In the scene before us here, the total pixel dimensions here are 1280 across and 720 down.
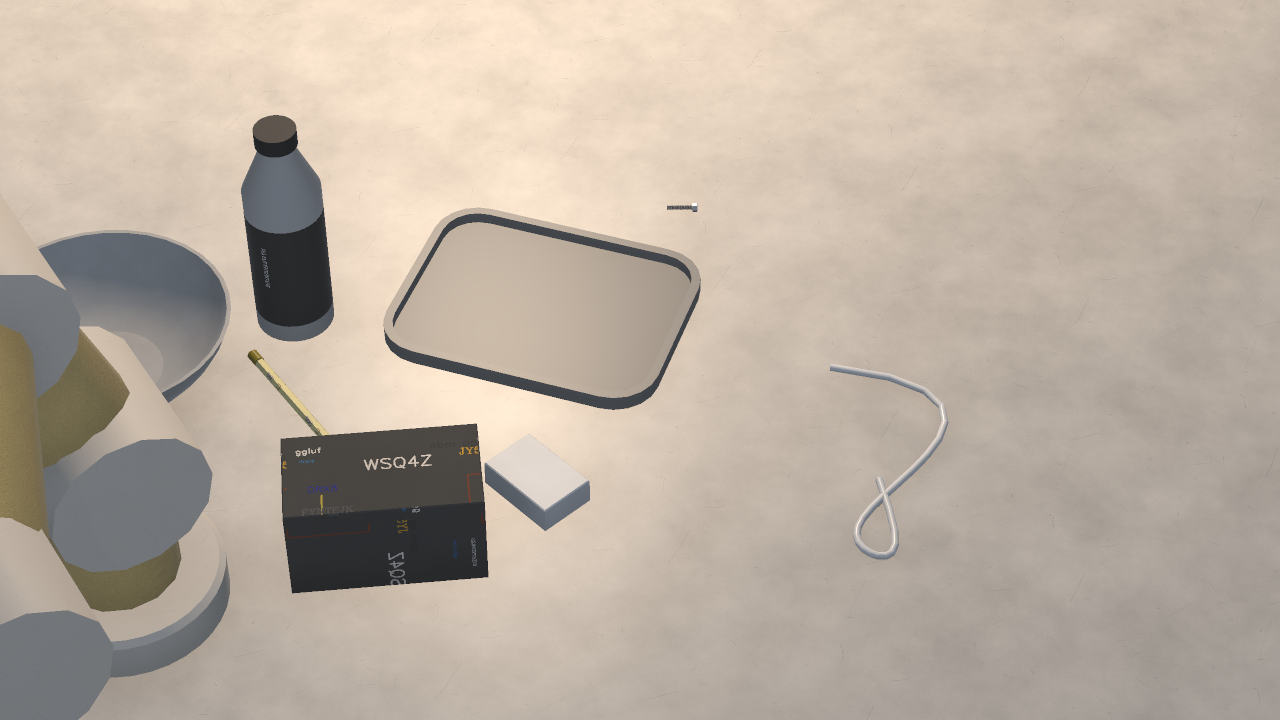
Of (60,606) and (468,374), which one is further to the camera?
(468,374)

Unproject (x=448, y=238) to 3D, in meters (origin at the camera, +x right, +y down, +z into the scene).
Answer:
(-0.144, -0.091, 2.011)

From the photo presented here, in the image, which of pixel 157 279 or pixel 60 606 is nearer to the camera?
pixel 60 606

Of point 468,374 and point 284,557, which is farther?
point 468,374

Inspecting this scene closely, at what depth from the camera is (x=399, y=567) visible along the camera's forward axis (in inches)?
69.21

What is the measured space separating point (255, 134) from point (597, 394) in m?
0.299

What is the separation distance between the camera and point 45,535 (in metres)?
1.433

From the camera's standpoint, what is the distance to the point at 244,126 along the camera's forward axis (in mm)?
2107

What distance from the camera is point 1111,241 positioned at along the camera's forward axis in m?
2.018

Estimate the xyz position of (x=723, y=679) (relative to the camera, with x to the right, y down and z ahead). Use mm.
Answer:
(54, 205, 1716)

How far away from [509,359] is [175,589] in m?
0.322

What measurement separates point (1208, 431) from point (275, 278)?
0.667 m

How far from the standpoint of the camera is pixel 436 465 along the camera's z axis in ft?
5.728

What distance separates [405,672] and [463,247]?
1.325 feet

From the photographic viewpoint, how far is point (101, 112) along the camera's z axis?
2.118 m

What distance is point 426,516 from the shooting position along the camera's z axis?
1.726 m

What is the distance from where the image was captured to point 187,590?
1720 mm
